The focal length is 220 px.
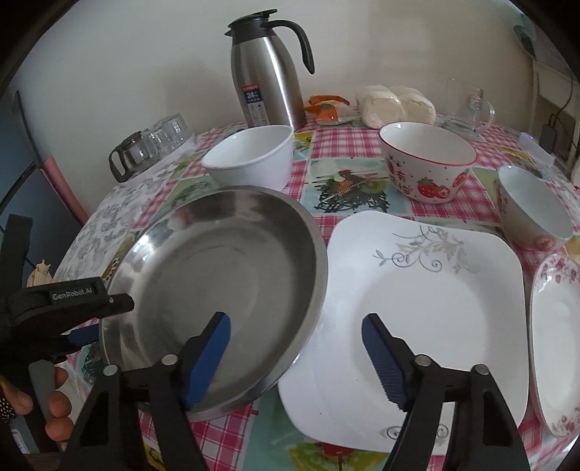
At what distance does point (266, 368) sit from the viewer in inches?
5.34

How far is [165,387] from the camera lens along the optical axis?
56 millimetres

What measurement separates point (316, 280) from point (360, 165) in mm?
208

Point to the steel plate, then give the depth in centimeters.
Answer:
(218,275), 20.6 centimeters

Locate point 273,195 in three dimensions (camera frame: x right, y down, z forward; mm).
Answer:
(-20, -59, 213)

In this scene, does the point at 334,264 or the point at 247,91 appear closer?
the point at 334,264

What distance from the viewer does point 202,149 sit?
1.495ft

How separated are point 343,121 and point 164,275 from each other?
0.397 m

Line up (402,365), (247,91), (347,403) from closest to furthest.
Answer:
(402,365) → (347,403) → (247,91)

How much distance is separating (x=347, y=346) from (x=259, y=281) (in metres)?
0.094

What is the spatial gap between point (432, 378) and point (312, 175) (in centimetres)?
26.7

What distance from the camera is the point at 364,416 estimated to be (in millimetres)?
100

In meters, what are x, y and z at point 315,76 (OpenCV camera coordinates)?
(0.057, -0.467, 0.440)

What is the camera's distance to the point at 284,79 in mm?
322

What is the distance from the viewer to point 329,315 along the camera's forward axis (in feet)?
0.472

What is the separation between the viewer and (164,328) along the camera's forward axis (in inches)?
7.05

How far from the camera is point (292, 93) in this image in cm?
35.1

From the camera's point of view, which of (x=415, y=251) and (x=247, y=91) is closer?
(x=415, y=251)
